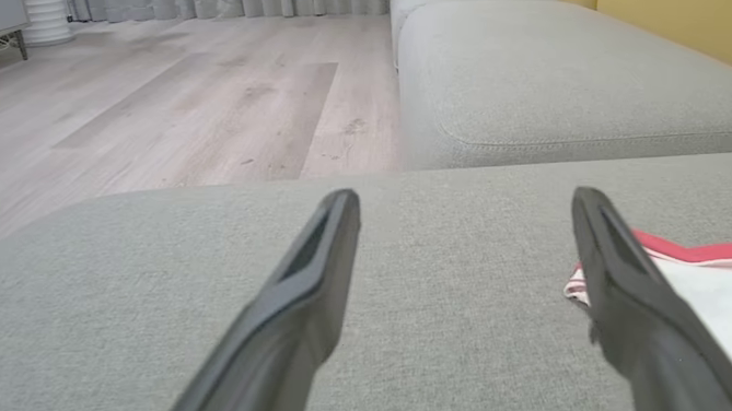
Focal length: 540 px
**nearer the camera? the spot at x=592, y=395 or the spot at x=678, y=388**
Looking at the spot at x=592, y=395 and the spot at x=678, y=388, what sits nearer the lens is the spot at x=678, y=388.

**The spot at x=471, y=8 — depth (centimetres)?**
The z-distance from the camera to the spot at x=471, y=8 is 132.2 cm.

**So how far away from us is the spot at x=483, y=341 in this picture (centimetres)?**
The distance between the lens and the spot at x=483, y=341 is 25.8 cm.

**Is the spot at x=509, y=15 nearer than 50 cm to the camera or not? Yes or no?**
no

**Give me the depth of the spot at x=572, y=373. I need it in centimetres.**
The spot at x=572, y=373 is at a depth of 23.2 cm.

